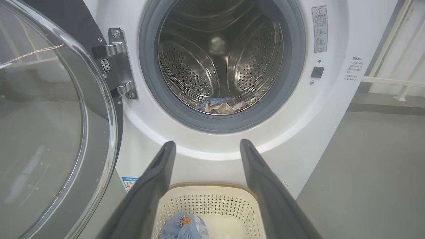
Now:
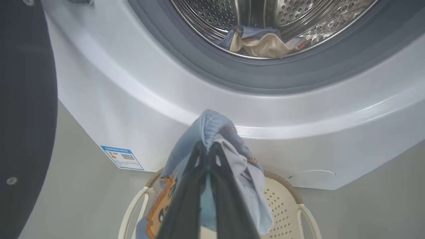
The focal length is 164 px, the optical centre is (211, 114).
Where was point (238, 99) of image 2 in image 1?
[211, 138]
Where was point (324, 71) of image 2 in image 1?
[249, 119]
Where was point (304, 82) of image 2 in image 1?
[242, 126]
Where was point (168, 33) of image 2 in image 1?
[173, 109]
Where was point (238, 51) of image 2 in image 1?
[210, 111]
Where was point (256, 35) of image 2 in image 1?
[218, 103]
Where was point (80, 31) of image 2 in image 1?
[130, 110]
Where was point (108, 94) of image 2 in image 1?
[139, 140]
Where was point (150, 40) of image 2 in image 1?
[164, 112]
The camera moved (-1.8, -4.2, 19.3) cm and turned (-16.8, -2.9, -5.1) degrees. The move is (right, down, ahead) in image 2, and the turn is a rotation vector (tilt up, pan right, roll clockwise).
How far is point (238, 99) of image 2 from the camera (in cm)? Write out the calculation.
In image 1: (211, 138)
Lens distortion: small
With the camera's turn undone = (211, 138) rotated by (16.8, 2.9, 5.1) degrees = (219, 90)
Disparity in x = 219 - 238 = -19 px
Pixels from centre = 219 - 211 = 8 px
Depth = (focal length * move right - pixels from centre * move ahead) / disparity = (164 * (-1.8) - 8 * 19.3) / (-19) = (-295.2 - 154.4) / (-19) = -449.6 / (-19) = 23.7 cm
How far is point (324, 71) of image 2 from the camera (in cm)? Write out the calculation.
In image 1: (249, 119)
Lens distortion: small
With the camera's turn undone = (249, 119) rotated by (16.8, 2.9, 5.1) degrees = (261, 74)
Disparity in x = 261 - 324 = -63 px
Pixels from centre = 261 - 211 = 50 px
Depth = (focal length * move right - pixels from centre * move ahead) / disparity = (164 * (-1.8) - 50 * 19.3) / (-63) = (-295.2 - 965) / (-63) = -1260.2 / (-63) = 20.0 cm
